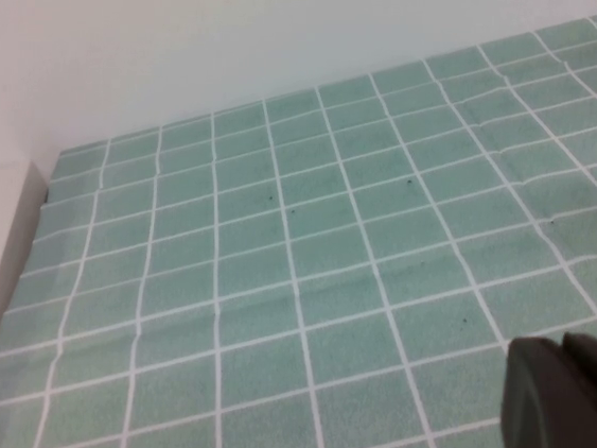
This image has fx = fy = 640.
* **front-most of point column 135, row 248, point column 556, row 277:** point column 556, row 277
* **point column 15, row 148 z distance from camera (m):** 0.587
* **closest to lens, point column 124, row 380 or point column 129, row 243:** point column 124, row 380
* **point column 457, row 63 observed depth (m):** 0.561
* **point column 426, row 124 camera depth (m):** 0.501
